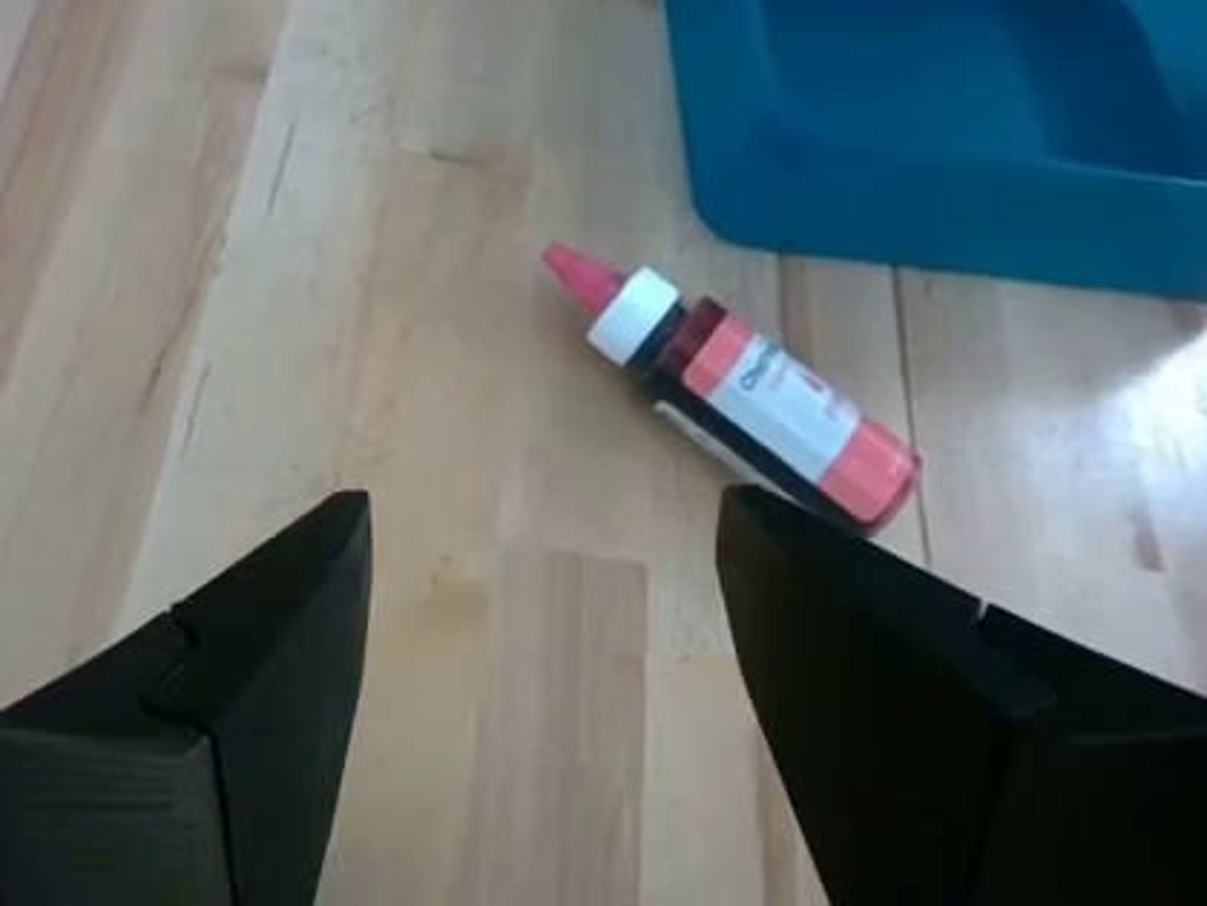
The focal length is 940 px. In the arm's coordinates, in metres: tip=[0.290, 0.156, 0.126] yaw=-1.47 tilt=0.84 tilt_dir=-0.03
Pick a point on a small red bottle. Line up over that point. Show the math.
Small red bottle: pixel (742, 389)
Where the gripper would land: (441, 708)
Offset right in the image ≈ 0.076 m
Offset up in the image ≈ 0.080 m
Image right, in the arm's axes = (cos(yaw), sin(yaw)) = (cos(-1.47), sin(-1.47)) = (0.101, -0.995)
Image up, in the arm's axes = (-sin(yaw), cos(yaw)) = (0.995, 0.101)
Move = offset right × image right + offset up × image up = 0.076 × (0.101, -0.995) + 0.080 × (0.995, 0.101) = (0.087, -0.068) m
New position = tip + move = (0.290, 0.156) + (0.087, -0.068) = (0.377, 0.088) m
Length of the move = √(0.087² + (-0.068)²) = 0.110 m
Lined up before the move (within 0.02 m)? 0.110 ≥ 0.02, so no
